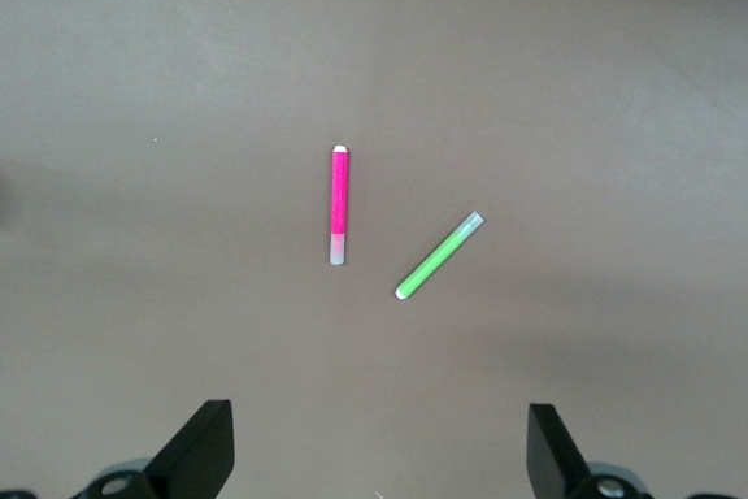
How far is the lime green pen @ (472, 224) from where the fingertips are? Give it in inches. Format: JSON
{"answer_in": 16.4}
